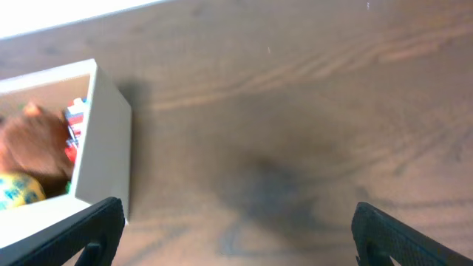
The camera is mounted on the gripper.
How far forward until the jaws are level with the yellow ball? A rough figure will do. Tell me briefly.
12 cm forward.
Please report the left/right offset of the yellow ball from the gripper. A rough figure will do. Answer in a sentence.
My estimate is 22 cm to the left.
